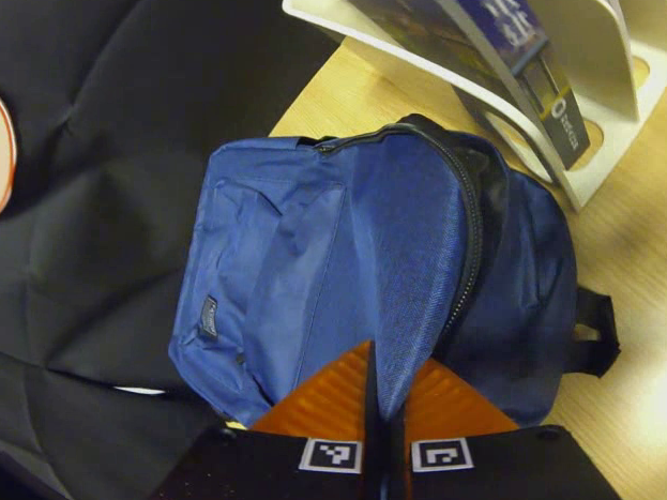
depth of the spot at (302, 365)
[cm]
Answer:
About 28 cm.
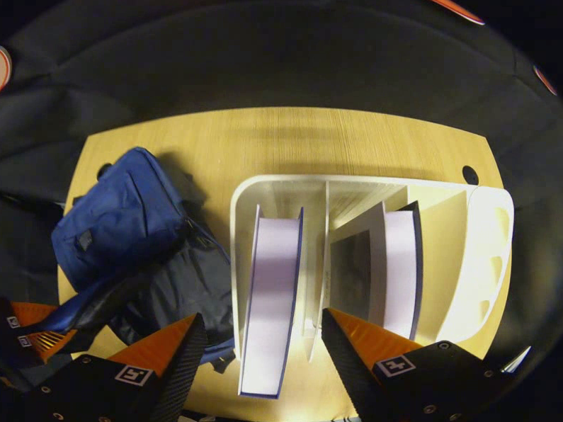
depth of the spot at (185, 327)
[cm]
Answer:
About 11 cm.
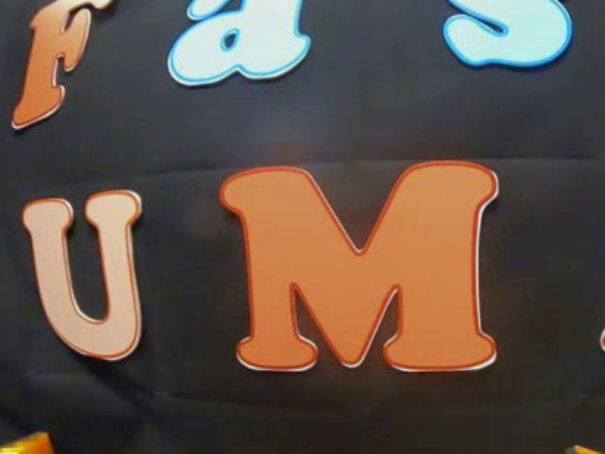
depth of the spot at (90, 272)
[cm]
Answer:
About 70 cm.
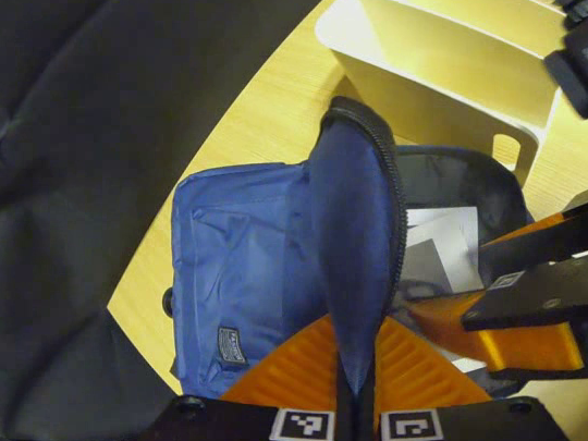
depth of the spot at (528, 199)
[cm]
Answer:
About 35 cm.
